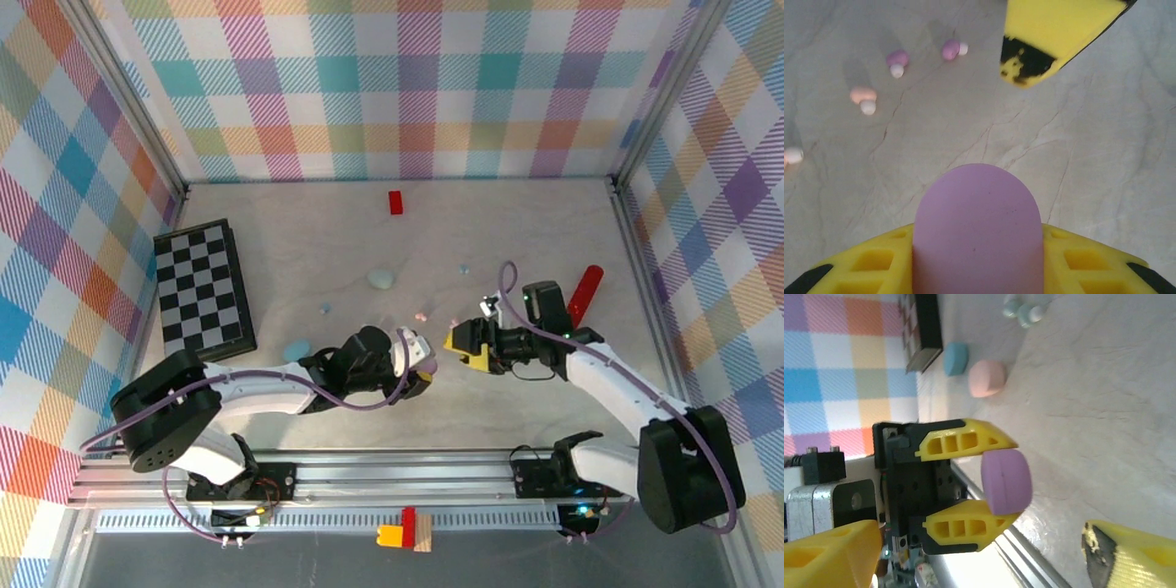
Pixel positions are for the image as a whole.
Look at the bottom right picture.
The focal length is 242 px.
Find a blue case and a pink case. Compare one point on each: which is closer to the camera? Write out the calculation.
Blue case: at (955, 358), depth: about 36.0 cm
Pink case: at (986, 378), depth: about 27.7 cm
Comparison: 27.7 < 36.0
Answer: pink case
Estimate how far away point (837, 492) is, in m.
0.12
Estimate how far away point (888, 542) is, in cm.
17.0
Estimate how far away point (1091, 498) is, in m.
0.20
